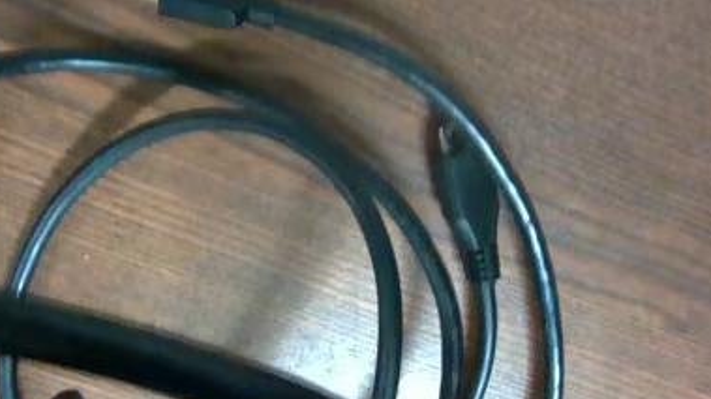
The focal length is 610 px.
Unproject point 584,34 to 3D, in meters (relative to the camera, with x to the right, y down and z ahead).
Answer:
(0.061, -0.045, 0.175)

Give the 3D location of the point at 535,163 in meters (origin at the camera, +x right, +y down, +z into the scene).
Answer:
(0.050, -0.010, 0.181)

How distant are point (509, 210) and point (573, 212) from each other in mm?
19

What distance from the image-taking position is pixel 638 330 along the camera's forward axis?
200mm

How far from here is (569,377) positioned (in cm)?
19.9

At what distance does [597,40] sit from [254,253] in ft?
0.36

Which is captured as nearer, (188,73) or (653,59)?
(188,73)

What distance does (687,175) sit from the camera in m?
0.19

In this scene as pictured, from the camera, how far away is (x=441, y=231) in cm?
18.0

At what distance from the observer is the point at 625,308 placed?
19.7cm

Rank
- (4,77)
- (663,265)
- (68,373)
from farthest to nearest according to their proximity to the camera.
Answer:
(663,265), (68,373), (4,77)

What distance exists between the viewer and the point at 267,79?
0.16m

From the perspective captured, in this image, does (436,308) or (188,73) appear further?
(436,308)

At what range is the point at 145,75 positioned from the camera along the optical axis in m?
0.15

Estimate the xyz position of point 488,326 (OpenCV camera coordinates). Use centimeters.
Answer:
(3.8, 3.8, 18.6)

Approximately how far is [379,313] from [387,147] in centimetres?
4.9

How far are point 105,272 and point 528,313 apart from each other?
0.12 meters

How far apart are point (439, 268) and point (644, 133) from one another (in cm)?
6.9

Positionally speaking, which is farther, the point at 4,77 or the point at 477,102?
the point at 477,102

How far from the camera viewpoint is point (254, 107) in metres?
0.16

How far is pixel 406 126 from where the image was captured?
171 millimetres

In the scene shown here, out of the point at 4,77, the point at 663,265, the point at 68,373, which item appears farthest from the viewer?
the point at 663,265
